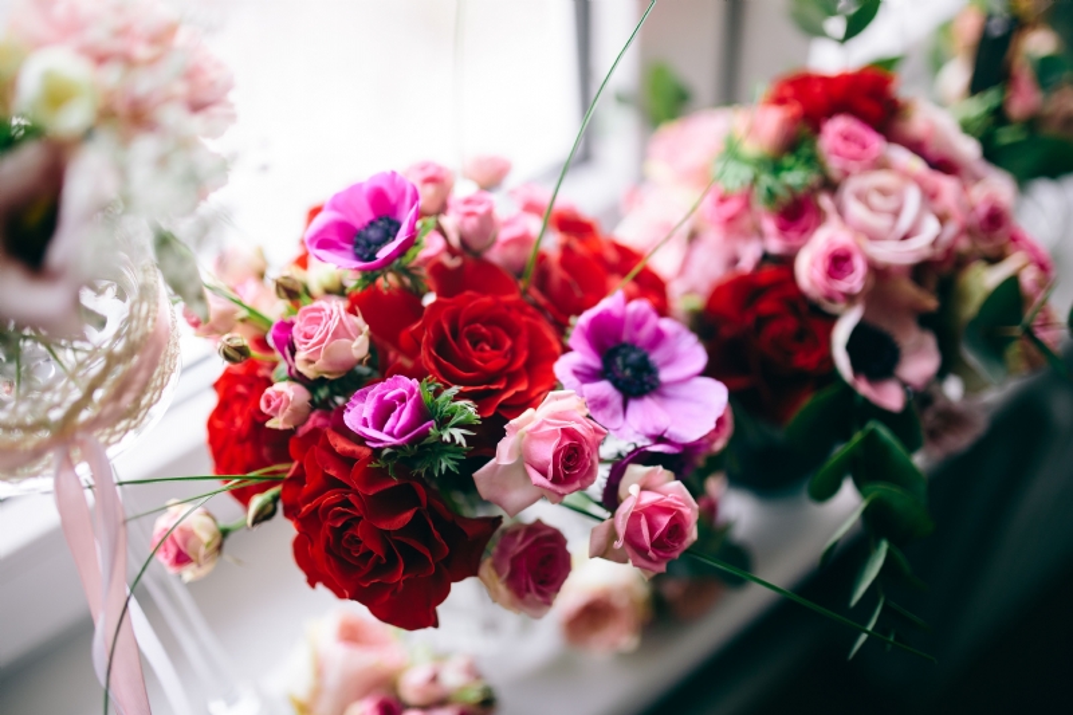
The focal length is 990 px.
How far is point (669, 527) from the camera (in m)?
0.40
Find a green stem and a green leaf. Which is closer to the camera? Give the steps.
Green stem: pixel (804, 601), depth ≈ 42.5 cm
Green leaf: pixel (994, 330), depth ≈ 56.8 cm
Depths: 42.5 < 56.8
Closer: green stem
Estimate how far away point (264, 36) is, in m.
0.60
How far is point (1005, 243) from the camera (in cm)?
59.3
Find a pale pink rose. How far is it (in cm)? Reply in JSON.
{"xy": [543, 455], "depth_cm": 37.8}
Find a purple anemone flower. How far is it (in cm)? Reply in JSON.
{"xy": [641, 373], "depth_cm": 43.8}
